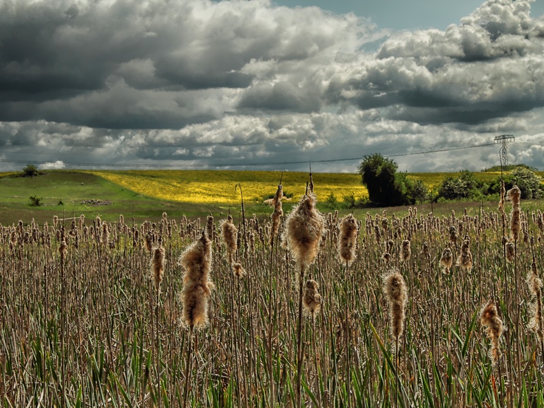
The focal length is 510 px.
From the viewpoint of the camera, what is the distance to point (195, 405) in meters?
3.35

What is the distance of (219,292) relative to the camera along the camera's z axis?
6.64 m

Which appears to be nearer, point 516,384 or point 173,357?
point 516,384

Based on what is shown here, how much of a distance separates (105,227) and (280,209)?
4.49 metres

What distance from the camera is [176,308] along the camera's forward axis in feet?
19.4

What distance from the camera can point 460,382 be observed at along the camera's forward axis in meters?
3.12

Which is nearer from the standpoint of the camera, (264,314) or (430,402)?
(430,402)

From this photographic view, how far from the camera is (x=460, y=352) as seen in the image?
13.8 ft

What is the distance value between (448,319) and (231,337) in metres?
2.21

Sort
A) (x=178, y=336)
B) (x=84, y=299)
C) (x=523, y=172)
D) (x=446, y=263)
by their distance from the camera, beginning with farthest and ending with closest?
(x=523, y=172) > (x=84, y=299) > (x=178, y=336) > (x=446, y=263)

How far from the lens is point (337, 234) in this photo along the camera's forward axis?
7.32 metres

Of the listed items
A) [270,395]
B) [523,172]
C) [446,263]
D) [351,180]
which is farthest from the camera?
[351,180]

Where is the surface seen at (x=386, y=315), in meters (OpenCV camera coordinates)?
(1.02, 0.99, 4.50)

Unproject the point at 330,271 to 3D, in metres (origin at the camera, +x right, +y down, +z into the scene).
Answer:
(0.78, 0.92, 6.81)

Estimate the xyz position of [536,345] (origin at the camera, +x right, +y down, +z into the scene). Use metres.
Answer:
(1.98, 1.06, 3.75)

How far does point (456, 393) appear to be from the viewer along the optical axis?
298 centimetres

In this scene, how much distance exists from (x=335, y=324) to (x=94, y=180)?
52.2m

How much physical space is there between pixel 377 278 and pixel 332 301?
3.29 meters

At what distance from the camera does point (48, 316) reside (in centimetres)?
569

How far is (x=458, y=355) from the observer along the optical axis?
12.5 feet

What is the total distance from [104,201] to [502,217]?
120 ft

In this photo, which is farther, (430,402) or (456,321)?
(456,321)

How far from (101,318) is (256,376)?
223cm
